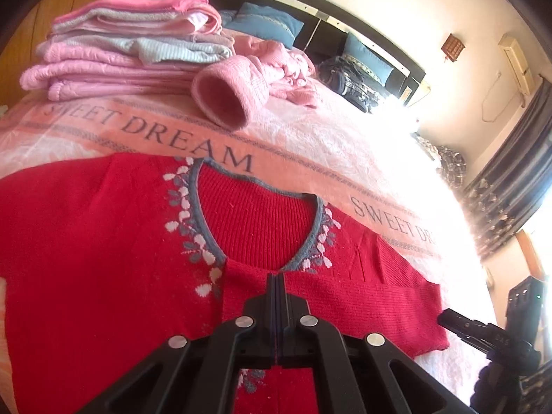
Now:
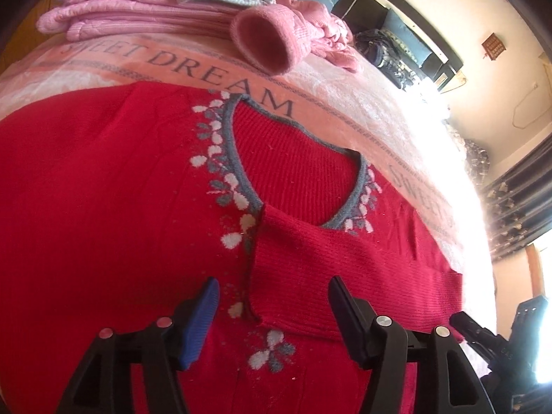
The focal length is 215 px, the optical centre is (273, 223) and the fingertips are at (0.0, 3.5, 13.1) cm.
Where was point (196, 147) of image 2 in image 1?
[168, 213]
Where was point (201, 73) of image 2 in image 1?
[169, 139]
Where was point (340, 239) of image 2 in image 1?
[297, 278]
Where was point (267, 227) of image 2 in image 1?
[230, 277]
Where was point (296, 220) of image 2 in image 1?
[255, 268]
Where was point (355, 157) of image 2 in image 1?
[311, 200]
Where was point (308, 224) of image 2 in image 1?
[267, 270]
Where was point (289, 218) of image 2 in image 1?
[248, 268]
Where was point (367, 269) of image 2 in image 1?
[327, 300]
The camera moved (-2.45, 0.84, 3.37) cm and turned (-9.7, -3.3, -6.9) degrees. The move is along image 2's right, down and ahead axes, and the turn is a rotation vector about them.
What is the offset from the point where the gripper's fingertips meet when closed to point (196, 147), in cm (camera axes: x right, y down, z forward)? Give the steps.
Same point in image 1: (168, 213)
Lens distortion: too large to triangulate
Depth by eye ≈ 15.9 cm
Right of the camera ≈ -6.3 cm
Down from the camera ≈ -6.2 cm
From the fingertips = (right, down, depth) − fingertips = (-6.3, -6.2, 15.9) − (0.0, 3.5, 13.1) = (-6.3, -9.7, 2.8) cm
Between the fingers? no
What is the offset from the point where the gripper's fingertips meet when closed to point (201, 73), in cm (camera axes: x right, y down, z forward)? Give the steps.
Same point in image 1: (169, 139)
Lens distortion: significant, but it mostly cancels in the depth
Corrected for the turn = (169, 139) rotated by (9.7, 3.3, 6.9) degrees = (189, 84)
Parallax in x = 189 − 201 = -12 px
Pixels from centre = 189 − 273 = -84 px
Depth = (focal length × move right − pixels from centre × move ahead) / parallax = (215 × (-2.45) − (-84) × 3.37) / (-12) = (-526.75 − (-283.08)) / (-12) = -243.67 / (-12) = 20.3 cm
Right of the camera ≈ -8.8 cm
Down from the camera ≈ -18.2 cm
From the fingertips = (right, down, depth) − fingertips = (-8.8, -18.2, 20.3) − (0.0, 3.5, 13.1) = (-8.8, -21.7, 7.2) cm
Between the fingers? no
